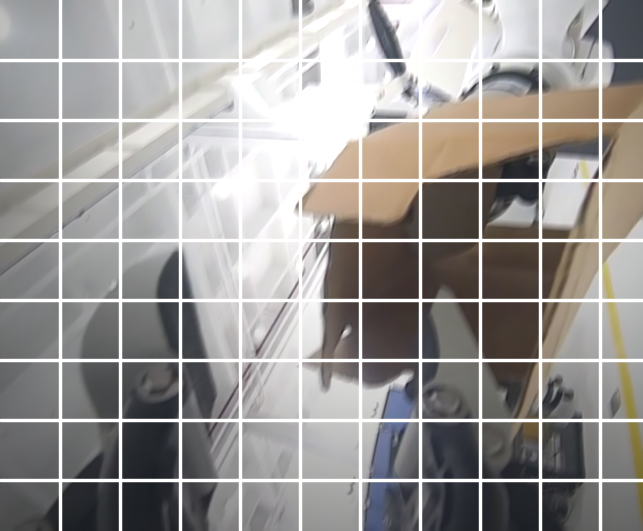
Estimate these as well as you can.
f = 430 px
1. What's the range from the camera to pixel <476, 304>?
about 0.18 metres
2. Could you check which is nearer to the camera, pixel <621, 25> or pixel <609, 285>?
pixel <621, 25>
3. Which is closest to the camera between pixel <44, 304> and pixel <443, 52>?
pixel <443, 52>
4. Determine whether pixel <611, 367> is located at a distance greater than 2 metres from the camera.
yes
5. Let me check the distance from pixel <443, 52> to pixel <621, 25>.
about 0.38 metres
